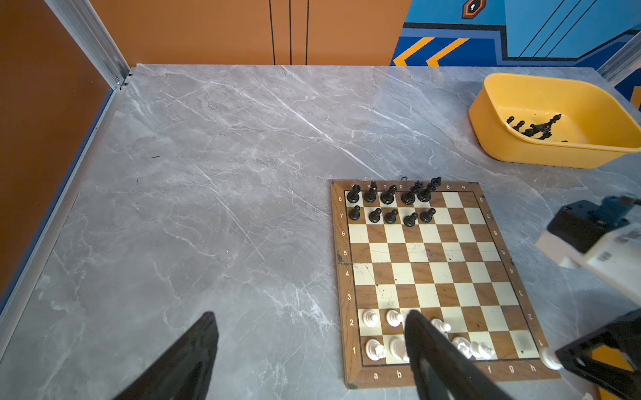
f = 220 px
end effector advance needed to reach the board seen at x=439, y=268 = 15.9 cm
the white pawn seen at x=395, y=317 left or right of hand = right
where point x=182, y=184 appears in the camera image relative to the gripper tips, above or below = above
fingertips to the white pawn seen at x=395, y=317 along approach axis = 10.6 cm
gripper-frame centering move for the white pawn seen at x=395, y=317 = right: 9.5 cm, then down: 14.1 cm
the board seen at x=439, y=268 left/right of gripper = right
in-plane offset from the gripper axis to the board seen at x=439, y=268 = right: 16.9 cm, then down: 12.4 cm
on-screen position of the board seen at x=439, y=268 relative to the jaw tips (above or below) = above
